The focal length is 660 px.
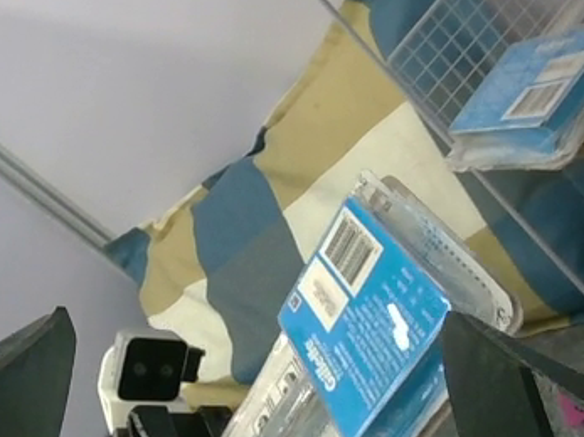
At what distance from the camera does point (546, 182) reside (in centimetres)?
57.7

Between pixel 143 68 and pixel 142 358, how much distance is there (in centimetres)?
53.9

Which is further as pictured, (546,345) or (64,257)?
(64,257)

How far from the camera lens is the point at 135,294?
3.561ft

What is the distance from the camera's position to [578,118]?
0.320 metres

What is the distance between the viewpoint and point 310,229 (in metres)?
0.701

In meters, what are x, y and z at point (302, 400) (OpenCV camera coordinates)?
(0.004, 0.082, 0.292)

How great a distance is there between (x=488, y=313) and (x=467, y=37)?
43.8 cm

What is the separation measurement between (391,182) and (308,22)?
509mm

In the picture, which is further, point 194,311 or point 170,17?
point 194,311

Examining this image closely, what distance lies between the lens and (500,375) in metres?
0.114

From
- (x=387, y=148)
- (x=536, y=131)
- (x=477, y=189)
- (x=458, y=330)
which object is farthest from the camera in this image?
(x=387, y=148)

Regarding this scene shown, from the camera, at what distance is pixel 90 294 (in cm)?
103.4

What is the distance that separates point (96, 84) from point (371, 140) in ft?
1.414

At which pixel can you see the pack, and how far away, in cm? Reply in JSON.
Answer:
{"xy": [377, 321], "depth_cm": 24.6}

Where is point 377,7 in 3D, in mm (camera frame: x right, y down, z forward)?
(85, -209, 661)

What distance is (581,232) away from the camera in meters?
0.564

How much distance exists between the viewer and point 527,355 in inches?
4.45
